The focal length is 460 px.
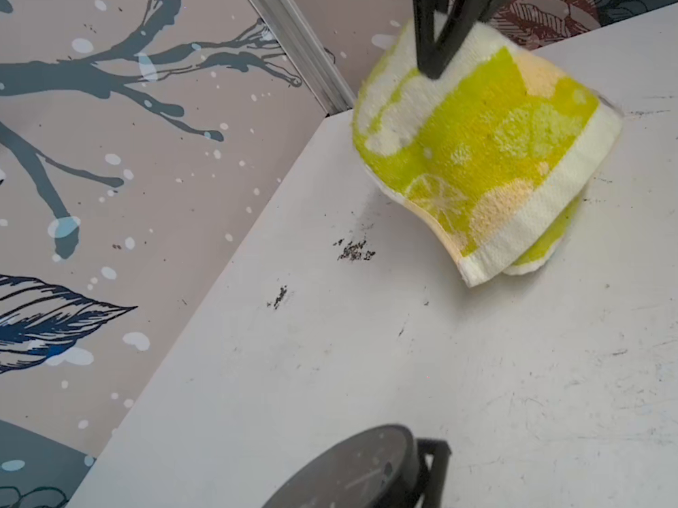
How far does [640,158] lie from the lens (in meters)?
0.32

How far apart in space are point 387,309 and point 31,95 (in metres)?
0.42

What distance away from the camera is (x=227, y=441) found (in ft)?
1.31

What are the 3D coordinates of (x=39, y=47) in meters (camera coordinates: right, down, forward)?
(-0.291, -0.195, 0.543)

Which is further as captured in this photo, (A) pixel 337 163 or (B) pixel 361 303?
(A) pixel 337 163

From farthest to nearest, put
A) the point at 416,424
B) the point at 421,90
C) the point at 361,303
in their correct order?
the point at 361,303
the point at 416,424
the point at 421,90

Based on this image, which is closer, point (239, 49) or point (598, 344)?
point (598, 344)

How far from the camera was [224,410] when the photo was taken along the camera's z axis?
0.43 meters

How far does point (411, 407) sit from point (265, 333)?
7.99 inches

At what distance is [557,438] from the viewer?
0.23 m

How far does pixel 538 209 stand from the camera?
0.24 m

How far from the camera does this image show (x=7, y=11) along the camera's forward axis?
0.53 meters

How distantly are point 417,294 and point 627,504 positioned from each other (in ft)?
0.69

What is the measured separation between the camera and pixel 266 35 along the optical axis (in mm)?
733

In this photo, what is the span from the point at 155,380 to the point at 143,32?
0.38 metres

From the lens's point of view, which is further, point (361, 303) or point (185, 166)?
point (185, 166)

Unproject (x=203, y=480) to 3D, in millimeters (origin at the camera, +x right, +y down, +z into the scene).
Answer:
(-101, 168, 387)

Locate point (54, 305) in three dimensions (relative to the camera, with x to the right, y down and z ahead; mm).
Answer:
(-276, 50, 531)

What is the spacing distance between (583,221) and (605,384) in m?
0.13

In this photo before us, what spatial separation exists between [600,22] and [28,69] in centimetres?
62.9

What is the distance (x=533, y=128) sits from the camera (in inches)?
9.32

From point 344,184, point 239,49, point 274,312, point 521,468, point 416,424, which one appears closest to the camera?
point 521,468

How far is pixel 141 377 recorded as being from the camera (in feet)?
1.88
